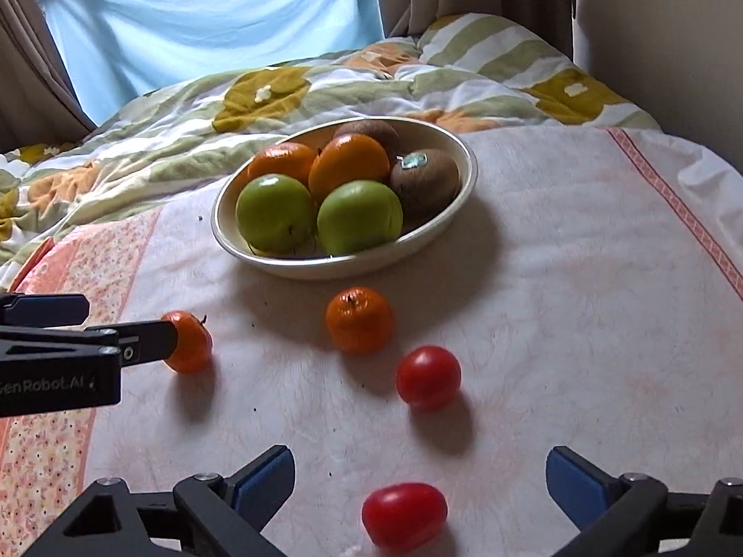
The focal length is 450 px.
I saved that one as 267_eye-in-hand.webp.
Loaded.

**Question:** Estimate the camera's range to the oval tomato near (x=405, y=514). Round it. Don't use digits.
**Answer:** Seventeen centimetres.

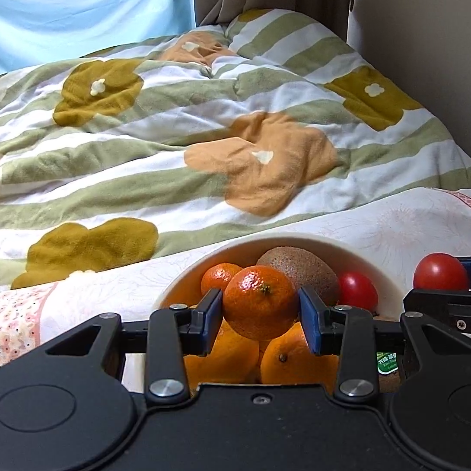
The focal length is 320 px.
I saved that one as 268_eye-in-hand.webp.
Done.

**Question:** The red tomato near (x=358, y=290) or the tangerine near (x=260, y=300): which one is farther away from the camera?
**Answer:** The red tomato.

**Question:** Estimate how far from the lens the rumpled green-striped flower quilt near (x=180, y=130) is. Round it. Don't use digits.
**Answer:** Sixty-three centimetres.

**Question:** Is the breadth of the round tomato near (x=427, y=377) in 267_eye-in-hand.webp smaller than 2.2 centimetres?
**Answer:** No.

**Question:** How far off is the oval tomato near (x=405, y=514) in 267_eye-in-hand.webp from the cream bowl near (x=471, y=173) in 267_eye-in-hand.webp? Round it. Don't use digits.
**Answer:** Twenty-three centimetres.

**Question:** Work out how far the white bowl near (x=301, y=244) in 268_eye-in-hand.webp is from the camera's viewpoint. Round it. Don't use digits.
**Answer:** Twenty-four centimetres.

